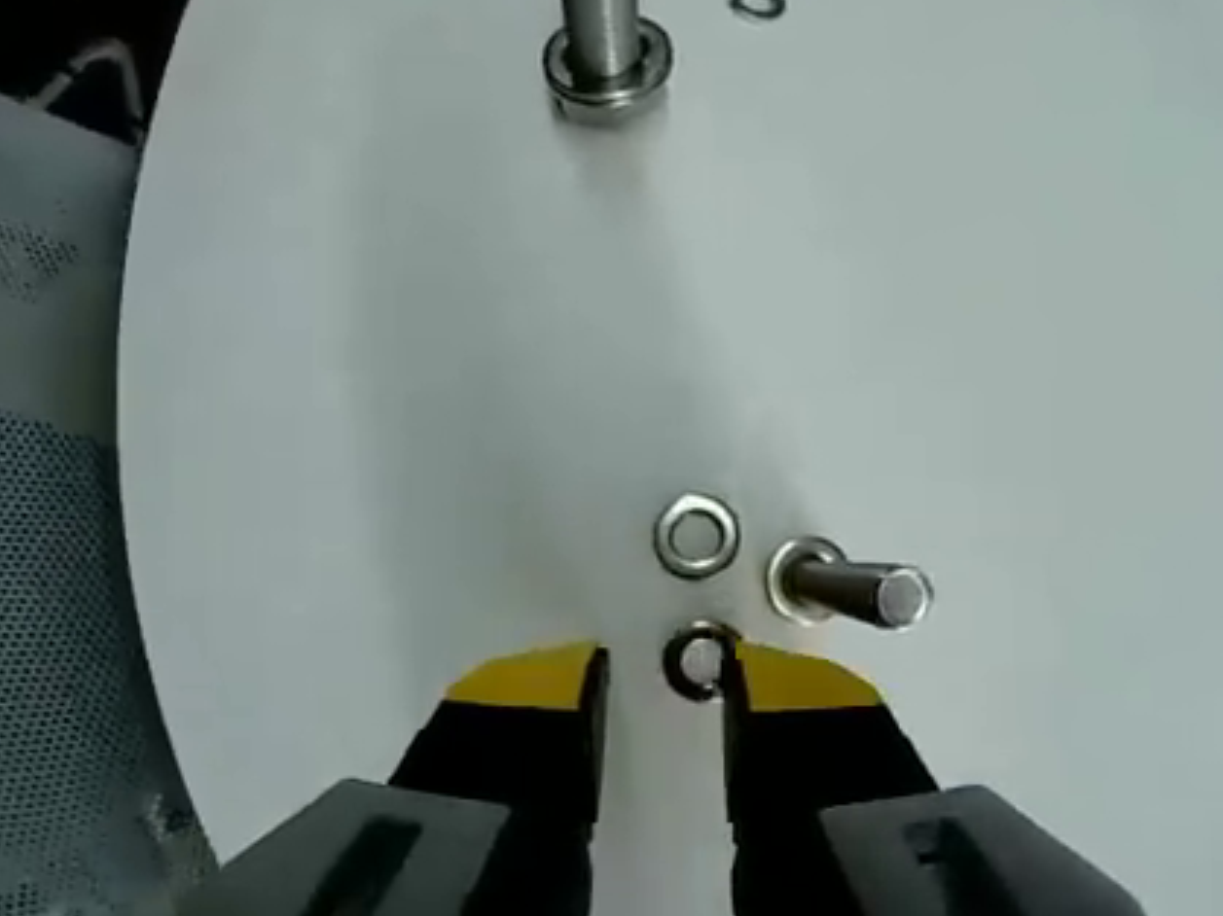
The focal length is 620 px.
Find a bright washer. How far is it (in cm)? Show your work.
Pixel: (693, 535)
Edges: (652, 535), (739, 535)
Apparent size = 739 - 652 = 87 px
True size ~ 2.0 cm
Depth = focal length * true size / apparent size = 620 * 2.0 / 87 = 14.3 cm
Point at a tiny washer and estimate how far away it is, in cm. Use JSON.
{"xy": [757, 1], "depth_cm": 18.4}
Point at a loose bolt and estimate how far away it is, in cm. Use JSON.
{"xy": [845, 587], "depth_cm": 9.0}
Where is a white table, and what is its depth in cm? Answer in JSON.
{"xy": [1063, 264], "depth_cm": 15.3}
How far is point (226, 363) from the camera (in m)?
0.15
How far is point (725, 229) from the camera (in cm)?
15.8
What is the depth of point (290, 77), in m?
0.19
